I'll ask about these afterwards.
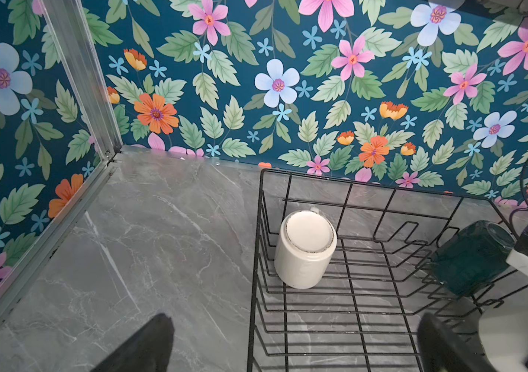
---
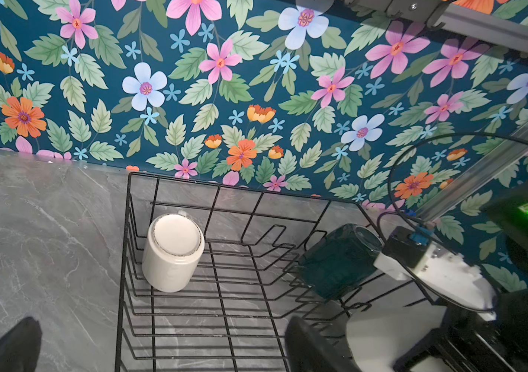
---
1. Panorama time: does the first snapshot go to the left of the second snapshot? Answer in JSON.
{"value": "yes"}
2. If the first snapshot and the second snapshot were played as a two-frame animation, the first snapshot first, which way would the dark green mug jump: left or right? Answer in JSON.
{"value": "left"}
